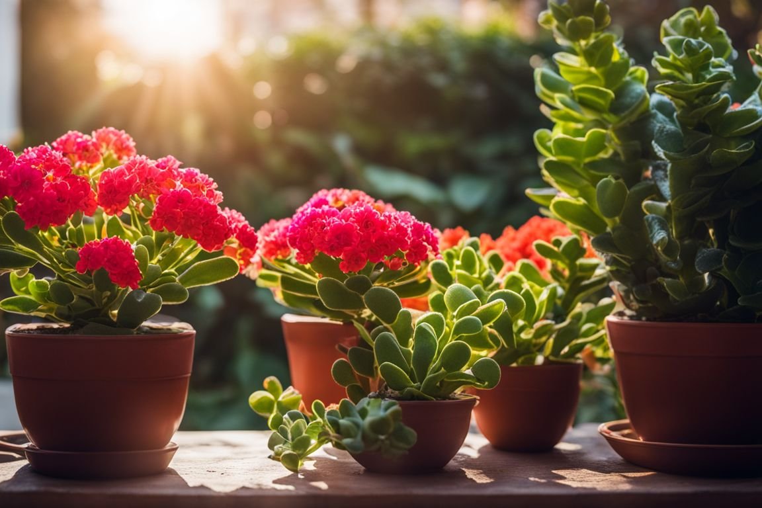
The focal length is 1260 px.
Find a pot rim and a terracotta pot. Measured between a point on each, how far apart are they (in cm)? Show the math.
Pot rim: pixel (94, 337), depth ≈ 98.4 cm
Terracotta pot: pixel (100, 387), depth ≈ 98.7 cm
Gap in the image plane ≈ 4.0 cm
Depth gap = 98.7 - 98.4 = 0.3 cm
Total distance = sqrt(gap in the image plane^2 + depth gap^2) = sqrt(4.0^2 + 0.3^2) = 4.0 cm
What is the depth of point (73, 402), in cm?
98.8
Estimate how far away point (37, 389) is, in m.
0.997
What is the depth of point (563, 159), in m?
1.111
